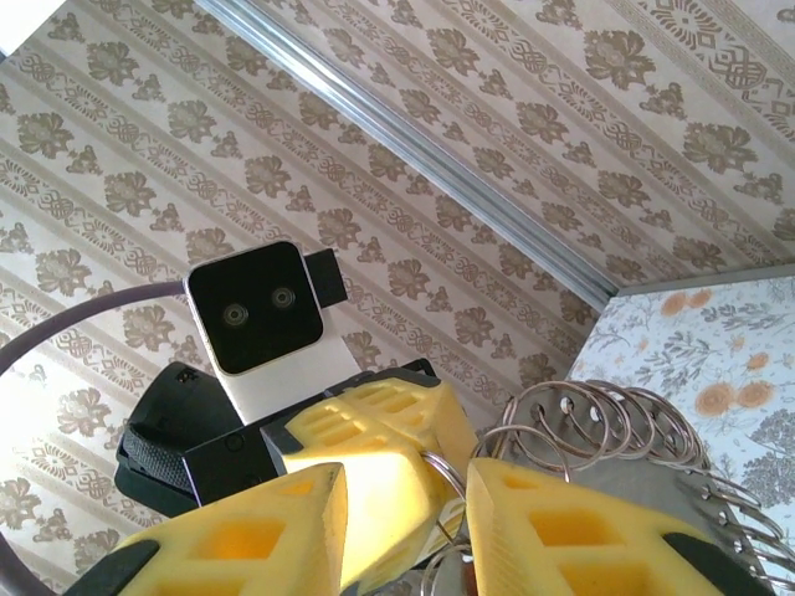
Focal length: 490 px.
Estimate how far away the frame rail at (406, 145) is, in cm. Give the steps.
Actual size ≈ 5.3 cm
Opposite edges: (399, 156), (419, 129)
Apparent size = √((419 - 399)² + (156 - 129)²) = 34 px
Depth = focal length · actual size / apparent size = 490 · 5.3 / 34 = 76.4 cm
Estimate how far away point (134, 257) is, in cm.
69.4
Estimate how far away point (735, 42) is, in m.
0.382
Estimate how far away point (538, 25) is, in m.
0.476
